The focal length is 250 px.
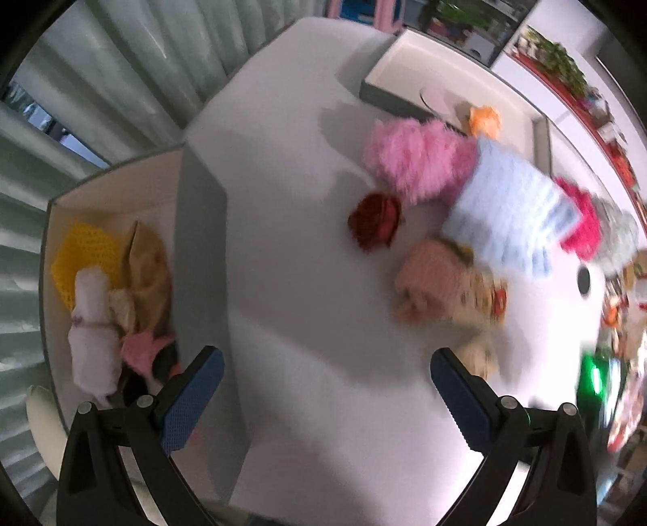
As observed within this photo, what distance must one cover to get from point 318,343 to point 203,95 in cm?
89.5

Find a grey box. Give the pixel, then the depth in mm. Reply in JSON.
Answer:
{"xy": [200, 259], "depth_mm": 170}

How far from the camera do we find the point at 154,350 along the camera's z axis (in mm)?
161

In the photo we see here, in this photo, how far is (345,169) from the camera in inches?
9.44

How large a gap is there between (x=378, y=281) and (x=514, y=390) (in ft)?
0.774

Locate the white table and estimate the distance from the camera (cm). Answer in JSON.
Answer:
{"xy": [307, 284], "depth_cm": 22.8}

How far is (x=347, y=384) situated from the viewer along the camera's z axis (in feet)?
0.721

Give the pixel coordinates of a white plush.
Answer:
[92, 324]

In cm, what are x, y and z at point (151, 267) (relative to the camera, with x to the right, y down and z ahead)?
(-16.9, -0.9, 20.0)

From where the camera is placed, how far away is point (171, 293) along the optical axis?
219 millimetres

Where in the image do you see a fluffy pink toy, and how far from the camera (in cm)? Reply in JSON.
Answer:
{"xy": [416, 162], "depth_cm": 17.6}

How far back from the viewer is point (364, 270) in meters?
0.231

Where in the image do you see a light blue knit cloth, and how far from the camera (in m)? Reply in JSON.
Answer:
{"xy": [509, 207], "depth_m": 0.202}

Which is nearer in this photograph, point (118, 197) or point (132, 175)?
point (132, 175)

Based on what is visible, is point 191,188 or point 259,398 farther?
point 259,398

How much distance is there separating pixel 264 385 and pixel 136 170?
22.5cm

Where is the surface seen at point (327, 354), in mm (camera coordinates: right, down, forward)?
(3, 71, 222)

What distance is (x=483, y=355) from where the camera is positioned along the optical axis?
0.225m

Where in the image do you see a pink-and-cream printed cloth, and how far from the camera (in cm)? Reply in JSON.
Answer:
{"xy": [440, 284], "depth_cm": 18.5}

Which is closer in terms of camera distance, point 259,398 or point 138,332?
point 138,332

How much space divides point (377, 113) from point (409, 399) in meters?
0.321

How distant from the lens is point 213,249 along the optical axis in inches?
7.76

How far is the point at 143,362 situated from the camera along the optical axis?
15.6 centimetres
